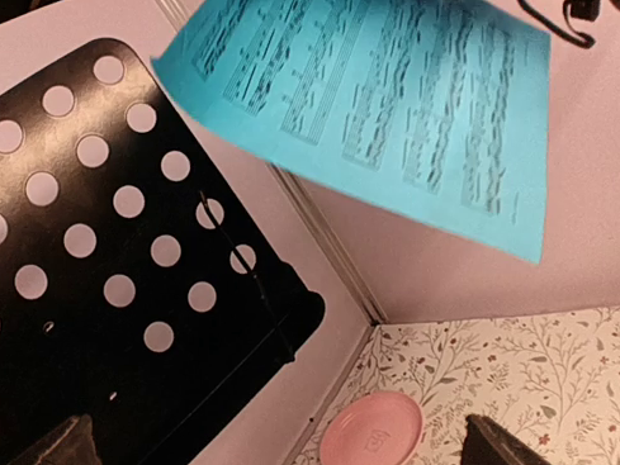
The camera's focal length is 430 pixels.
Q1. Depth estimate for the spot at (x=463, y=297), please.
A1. 87.2 centimeters

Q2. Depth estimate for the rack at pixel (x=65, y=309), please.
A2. 24.4 centimeters

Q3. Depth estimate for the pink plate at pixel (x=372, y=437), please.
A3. 70.6 centimeters

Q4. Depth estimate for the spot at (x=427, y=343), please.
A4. 84.6 centimeters

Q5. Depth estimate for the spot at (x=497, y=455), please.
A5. 7.7 centimeters

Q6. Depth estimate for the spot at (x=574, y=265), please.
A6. 68.9 centimeters

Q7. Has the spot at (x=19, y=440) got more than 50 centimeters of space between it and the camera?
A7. No

